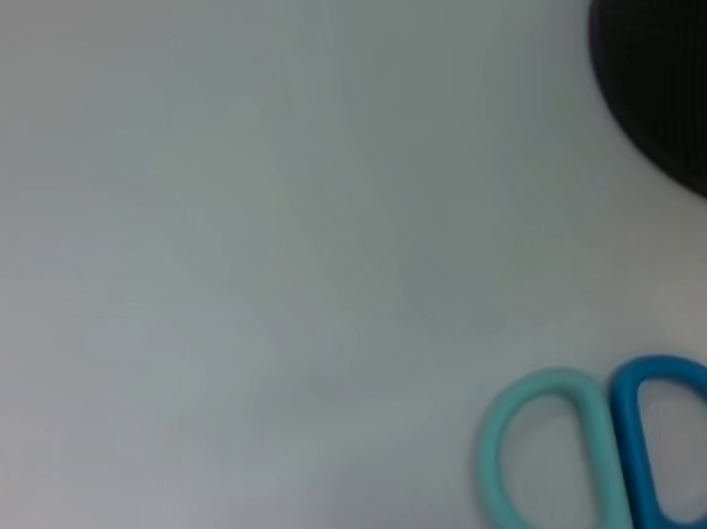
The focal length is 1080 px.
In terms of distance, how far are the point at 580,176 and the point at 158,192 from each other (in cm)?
8.2

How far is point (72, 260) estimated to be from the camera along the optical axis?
7.96 inches

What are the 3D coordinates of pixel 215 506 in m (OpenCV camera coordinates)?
(-0.024, 0.042, 0.194)

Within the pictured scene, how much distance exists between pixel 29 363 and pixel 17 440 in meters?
0.01

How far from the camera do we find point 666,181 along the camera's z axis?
0.21 metres

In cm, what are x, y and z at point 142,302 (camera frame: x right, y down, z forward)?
(-3.9, 0.7, 20.1)

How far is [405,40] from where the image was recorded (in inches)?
8.54

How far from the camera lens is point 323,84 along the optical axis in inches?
8.40

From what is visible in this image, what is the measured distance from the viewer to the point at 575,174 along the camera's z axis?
8.37 inches

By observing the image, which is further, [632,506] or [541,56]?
[541,56]

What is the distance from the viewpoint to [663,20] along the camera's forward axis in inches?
7.35

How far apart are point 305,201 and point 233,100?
2.5 centimetres

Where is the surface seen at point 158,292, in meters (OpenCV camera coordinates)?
(-0.036, 0.005, 0.202)

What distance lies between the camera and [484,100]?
0.21 meters

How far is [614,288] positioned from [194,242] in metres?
0.08

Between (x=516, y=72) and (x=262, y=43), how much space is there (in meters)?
0.05

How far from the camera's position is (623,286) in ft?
0.68

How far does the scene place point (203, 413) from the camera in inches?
7.77

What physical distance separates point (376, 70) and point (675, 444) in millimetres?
92
